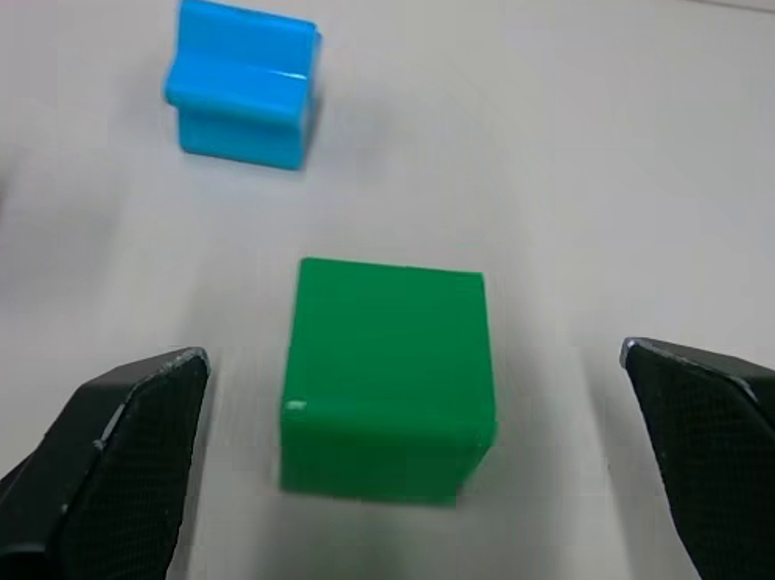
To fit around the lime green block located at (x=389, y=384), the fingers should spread 2.7 cm.
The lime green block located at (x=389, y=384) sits 8.0 cm from the camera.
